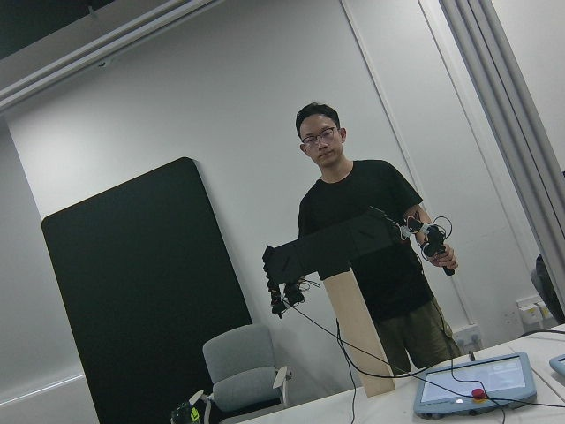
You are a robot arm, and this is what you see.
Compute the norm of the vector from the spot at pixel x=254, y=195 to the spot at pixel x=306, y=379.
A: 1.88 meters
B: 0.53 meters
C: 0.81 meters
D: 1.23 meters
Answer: D
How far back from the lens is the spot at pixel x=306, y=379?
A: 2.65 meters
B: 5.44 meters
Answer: A
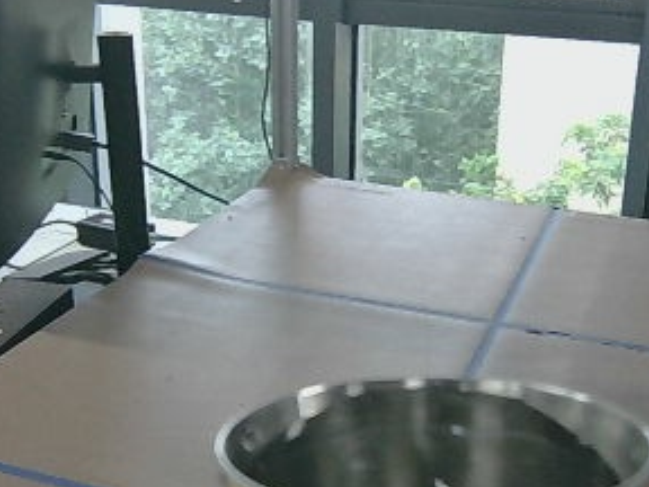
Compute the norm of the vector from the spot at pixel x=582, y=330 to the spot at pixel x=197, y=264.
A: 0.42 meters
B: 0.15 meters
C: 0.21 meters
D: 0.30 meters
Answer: A
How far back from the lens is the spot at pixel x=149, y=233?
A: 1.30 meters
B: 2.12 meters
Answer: A
